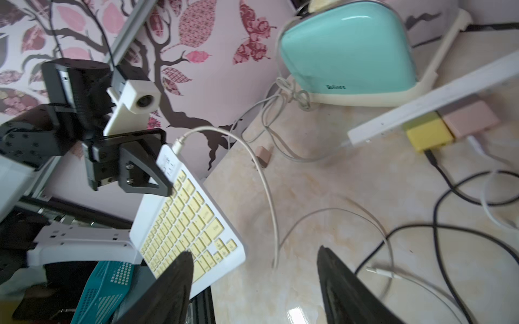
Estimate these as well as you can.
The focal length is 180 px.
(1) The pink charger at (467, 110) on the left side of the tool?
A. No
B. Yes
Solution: A
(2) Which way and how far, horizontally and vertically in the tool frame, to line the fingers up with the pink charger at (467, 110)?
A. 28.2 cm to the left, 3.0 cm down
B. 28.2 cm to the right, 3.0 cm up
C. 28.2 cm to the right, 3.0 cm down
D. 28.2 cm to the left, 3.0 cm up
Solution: B
